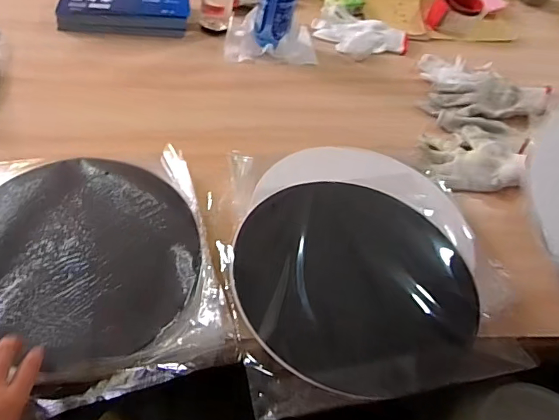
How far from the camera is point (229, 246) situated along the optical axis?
56.5 centimetres

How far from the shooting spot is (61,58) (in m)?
0.783

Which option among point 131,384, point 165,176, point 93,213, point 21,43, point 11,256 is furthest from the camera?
point 21,43

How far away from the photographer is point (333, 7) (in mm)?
1000

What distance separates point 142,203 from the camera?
55.8cm

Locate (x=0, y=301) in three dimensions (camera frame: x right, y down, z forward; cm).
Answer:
(-30.9, 10.1, 43.3)

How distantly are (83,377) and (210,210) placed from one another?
0.267m

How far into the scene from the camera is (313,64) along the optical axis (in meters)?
0.923

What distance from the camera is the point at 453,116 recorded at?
860 millimetres

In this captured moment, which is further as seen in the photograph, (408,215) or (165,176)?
(408,215)

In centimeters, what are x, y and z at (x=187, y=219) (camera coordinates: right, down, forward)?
(-12.1, 1.2, 55.4)

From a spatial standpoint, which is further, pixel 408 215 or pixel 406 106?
pixel 406 106

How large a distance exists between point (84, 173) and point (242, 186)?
22.6 cm

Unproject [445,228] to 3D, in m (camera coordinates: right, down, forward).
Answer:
(0.220, 0.027, 0.658)

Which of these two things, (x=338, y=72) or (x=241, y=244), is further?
(x=338, y=72)

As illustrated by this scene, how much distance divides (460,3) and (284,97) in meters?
0.467

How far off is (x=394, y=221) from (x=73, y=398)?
48.6 cm

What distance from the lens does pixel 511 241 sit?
2.305ft

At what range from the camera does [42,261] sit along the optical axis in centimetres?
47.7

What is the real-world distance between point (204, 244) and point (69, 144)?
12.52 inches

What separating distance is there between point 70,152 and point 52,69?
0.703 ft

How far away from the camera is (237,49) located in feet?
2.899

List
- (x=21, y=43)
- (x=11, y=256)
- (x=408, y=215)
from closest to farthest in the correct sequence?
(x=11, y=256)
(x=408, y=215)
(x=21, y=43)
